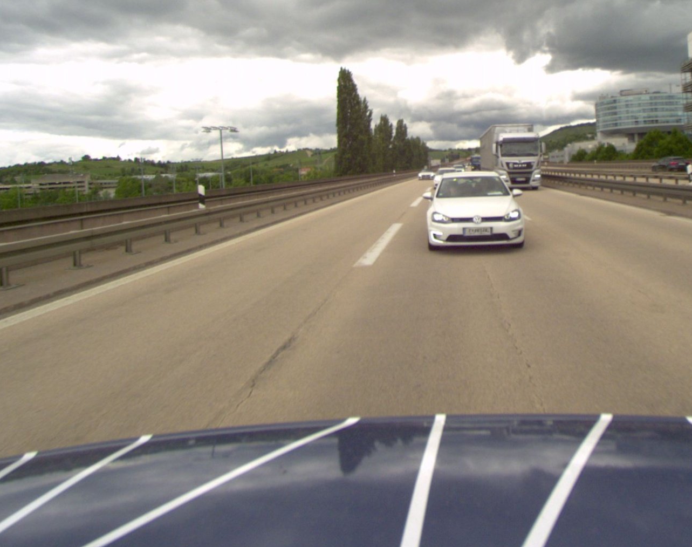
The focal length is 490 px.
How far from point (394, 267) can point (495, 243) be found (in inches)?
109

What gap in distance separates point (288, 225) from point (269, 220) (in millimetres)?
1047

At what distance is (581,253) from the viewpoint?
324 inches

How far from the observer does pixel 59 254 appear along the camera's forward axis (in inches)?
333

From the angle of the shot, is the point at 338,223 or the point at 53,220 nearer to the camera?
the point at 53,220

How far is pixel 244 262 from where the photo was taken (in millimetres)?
9874

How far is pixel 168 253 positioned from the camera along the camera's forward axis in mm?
11248

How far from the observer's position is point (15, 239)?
9.37 m

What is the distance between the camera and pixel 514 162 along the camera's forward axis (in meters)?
27.0

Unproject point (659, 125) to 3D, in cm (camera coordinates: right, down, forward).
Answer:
(4849, -2191, 6578)

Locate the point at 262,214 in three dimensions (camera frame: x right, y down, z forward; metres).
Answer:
(-2.90, -2.26, 18.99)

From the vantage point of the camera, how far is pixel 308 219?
55.7ft

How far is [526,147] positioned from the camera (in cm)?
2745

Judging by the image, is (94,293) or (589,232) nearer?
(94,293)

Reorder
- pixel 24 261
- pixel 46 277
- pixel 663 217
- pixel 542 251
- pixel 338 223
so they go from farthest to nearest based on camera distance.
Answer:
1. pixel 338 223
2. pixel 663 217
3. pixel 46 277
4. pixel 542 251
5. pixel 24 261

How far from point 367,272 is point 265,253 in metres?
3.25

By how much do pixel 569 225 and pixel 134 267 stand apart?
9618 mm

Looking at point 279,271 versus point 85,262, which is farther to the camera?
point 85,262

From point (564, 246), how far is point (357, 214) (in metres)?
10.1

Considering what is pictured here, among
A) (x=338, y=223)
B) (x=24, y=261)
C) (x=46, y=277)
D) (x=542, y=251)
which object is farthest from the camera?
(x=338, y=223)

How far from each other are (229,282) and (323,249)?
304cm

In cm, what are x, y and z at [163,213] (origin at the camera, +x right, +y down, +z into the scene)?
(-439, -161, 1335)

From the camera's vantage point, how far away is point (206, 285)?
27.2 feet
